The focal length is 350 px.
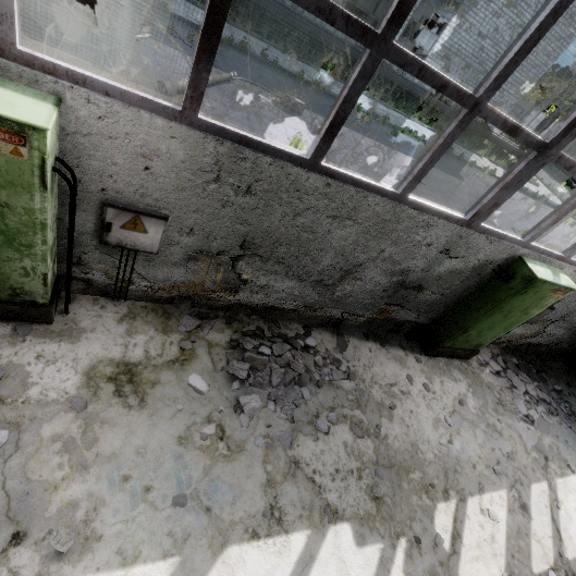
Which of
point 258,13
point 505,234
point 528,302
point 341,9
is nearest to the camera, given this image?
point 341,9

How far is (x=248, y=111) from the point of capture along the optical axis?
11149mm

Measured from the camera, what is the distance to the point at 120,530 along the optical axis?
10.4ft

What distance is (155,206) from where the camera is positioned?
3715 mm

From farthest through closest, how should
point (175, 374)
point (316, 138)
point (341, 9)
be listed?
point (175, 374)
point (316, 138)
point (341, 9)

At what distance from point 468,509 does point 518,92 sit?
3542 centimetres

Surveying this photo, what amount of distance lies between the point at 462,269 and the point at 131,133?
16.9ft

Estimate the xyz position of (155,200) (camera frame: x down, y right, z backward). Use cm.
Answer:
(-90, -139, -367)

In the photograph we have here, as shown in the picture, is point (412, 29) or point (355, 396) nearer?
point (355, 396)

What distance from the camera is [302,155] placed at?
3.68 metres

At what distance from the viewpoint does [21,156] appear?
2616 mm

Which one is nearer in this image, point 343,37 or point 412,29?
point 343,37

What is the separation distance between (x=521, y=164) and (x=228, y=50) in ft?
44.4

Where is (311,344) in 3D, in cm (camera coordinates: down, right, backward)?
(95, 40, -580)

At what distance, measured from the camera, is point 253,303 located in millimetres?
5375

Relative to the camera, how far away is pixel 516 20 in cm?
2534

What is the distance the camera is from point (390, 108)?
70.3 feet

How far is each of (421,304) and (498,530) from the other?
364 cm

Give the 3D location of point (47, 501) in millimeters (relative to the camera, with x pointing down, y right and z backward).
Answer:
(1927, -2169, -3071)

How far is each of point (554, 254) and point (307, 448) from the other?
5.33 meters

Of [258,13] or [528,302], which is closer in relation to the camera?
[528,302]

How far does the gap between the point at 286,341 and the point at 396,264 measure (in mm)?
2080

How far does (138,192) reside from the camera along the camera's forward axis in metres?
3.55
